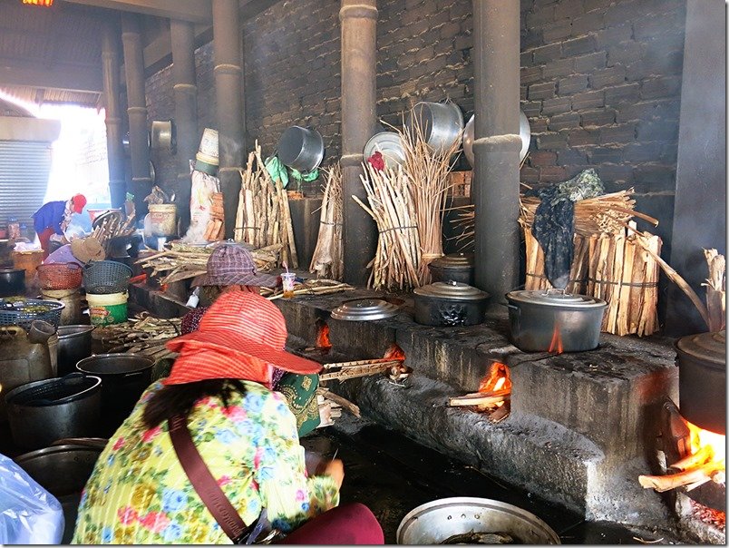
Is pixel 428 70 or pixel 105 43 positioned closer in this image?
pixel 428 70

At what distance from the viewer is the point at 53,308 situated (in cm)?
533

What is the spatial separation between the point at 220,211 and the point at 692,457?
839 centimetres

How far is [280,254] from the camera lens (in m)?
8.55

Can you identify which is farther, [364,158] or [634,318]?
[364,158]

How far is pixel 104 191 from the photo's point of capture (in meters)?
22.1

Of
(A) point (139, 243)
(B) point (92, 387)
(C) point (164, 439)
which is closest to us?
(C) point (164, 439)

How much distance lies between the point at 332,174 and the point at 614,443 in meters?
5.44

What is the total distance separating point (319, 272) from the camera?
7.50 m

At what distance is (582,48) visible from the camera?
16.5ft

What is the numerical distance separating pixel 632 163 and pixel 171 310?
6.68 metres

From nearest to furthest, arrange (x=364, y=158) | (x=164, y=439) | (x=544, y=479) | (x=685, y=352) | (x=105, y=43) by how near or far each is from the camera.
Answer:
(x=164, y=439)
(x=685, y=352)
(x=544, y=479)
(x=364, y=158)
(x=105, y=43)

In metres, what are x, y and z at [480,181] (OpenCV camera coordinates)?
(1.03, -0.83, 4.81)

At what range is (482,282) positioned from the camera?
192 inches

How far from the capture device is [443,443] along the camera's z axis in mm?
3922

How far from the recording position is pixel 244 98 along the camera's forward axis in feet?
35.0

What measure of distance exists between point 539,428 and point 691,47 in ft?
9.47

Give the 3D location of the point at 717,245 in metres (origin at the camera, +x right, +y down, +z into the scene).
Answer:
(2.52, -0.20, 3.86)

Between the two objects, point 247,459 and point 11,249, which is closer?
point 247,459

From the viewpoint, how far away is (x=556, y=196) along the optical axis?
450 centimetres

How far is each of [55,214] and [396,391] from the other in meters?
9.77

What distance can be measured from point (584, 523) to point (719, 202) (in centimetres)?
241

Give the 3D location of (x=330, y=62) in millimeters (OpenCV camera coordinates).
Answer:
(-544, -3390, 8672)
